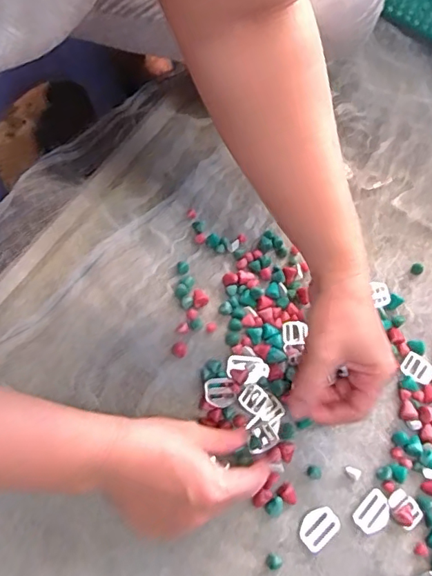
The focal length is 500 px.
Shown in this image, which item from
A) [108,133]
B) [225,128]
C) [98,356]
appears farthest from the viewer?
[108,133]

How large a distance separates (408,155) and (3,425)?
44.6cm

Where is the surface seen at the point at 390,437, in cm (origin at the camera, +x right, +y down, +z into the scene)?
(15.2, 13.0, 43.9)

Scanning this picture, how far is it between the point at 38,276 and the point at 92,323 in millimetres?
70

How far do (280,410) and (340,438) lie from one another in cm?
5.7

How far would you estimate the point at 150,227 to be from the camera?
0.482m

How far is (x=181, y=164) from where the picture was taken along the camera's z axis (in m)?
0.523

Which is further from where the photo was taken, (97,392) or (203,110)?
(203,110)

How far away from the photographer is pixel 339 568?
403 millimetres

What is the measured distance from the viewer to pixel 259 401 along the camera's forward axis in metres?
0.437

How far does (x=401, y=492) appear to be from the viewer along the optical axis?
1.376 feet

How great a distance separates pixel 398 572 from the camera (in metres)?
0.401

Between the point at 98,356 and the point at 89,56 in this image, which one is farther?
the point at 89,56

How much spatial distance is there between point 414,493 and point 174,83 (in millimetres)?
467

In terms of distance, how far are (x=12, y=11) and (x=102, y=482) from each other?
0.921 feet

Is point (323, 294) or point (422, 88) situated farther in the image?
point (422, 88)

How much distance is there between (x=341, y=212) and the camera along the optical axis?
13.71 inches

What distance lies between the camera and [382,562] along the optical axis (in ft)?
1.325

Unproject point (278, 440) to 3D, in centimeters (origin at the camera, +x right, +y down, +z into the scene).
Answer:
(5.2, 12.8, 42.3)

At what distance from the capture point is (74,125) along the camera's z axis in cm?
70.0

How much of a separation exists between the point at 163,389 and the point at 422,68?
47.1cm

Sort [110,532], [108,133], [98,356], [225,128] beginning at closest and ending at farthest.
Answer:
[225,128], [110,532], [98,356], [108,133]

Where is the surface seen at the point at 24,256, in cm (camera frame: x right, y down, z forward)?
(-18.8, -3.1, 49.1)
